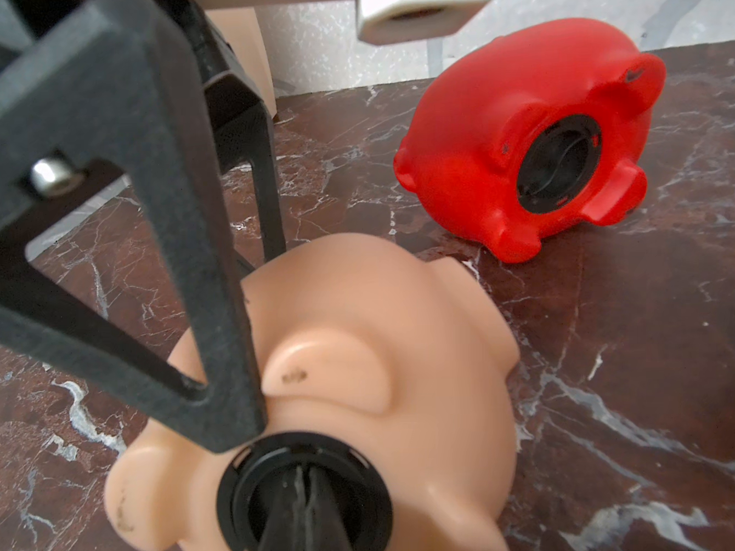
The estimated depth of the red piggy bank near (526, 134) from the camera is 17.5 cm.
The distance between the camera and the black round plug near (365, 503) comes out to 9.3 cm.
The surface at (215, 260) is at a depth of 6.3 cm.
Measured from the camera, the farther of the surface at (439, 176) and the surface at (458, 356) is the surface at (439, 176).
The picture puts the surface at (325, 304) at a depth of 9.4 cm.
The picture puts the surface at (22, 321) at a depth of 5.9 cm.
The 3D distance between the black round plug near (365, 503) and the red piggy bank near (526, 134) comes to 15.3 cm.
